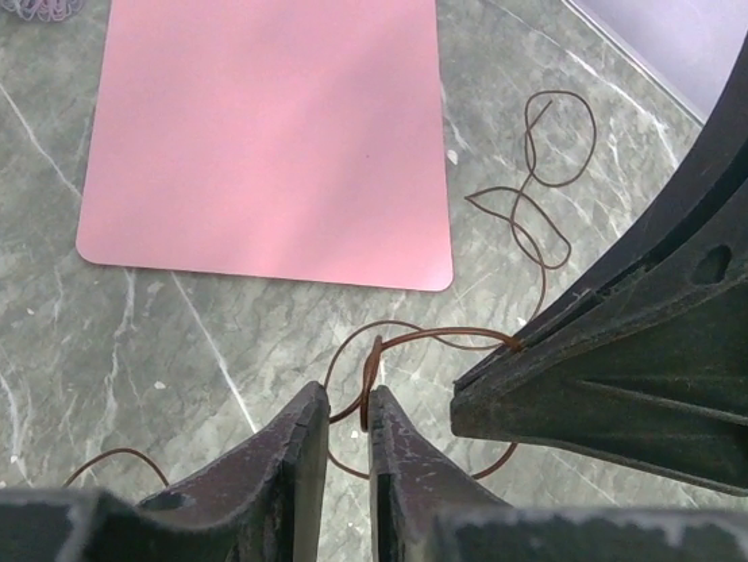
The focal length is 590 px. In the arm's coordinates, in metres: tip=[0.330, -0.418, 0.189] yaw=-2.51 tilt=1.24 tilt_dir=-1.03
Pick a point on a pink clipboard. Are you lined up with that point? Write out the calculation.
Pink clipboard: pixel (266, 162)
Spot straight below the gripper: (269, 467)
Gap right in the picture: about -0.017 m
Gap up in the picture: about 0.181 m
Picture right, in the arm's axes = (cos(yaw), sin(yaw)) = (cos(-2.51), sin(-2.51)) = (-0.807, -0.590)
Picture up, in the arm's axes = (-sin(yaw), cos(yaw)) = (0.590, -0.807)
Move = gap right * picture right + gap up * picture up = -0.017 * (-0.807, -0.590) + 0.181 * (0.590, -0.807) = (0.121, -0.136) m
New position = tip + move = (0.330, -0.418) + (0.121, -0.136) = (0.451, -0.554) m
Length of the move = sqrt(0.121^2 + (-0.136)^2) = 0.182 m
Lined up (within 0.02 m)? 0.182 >= 0.02, so no
